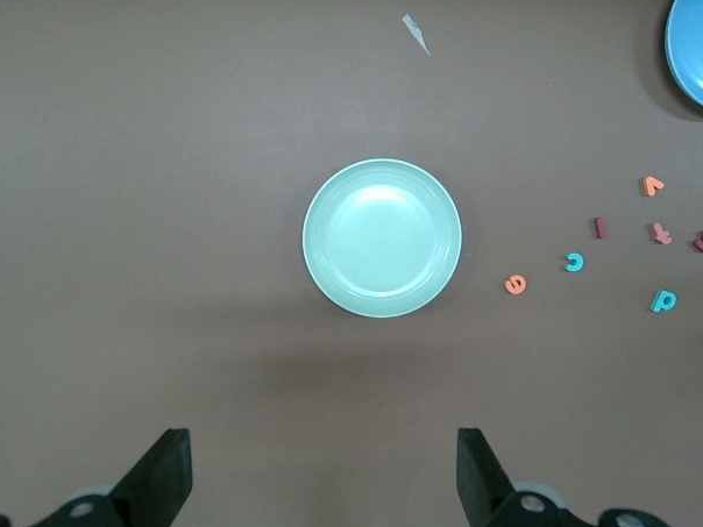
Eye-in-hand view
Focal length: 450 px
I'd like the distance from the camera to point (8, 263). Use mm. I'd say 570 mm.
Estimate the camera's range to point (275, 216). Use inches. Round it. Approximately 23 in.
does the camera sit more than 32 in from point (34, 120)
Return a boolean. false
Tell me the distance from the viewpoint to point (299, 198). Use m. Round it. Point (299, 198) sits about 0.57 m away.
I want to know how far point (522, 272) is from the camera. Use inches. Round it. 23 in, roughly.
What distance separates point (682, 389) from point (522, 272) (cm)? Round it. I'd say 29 cm.
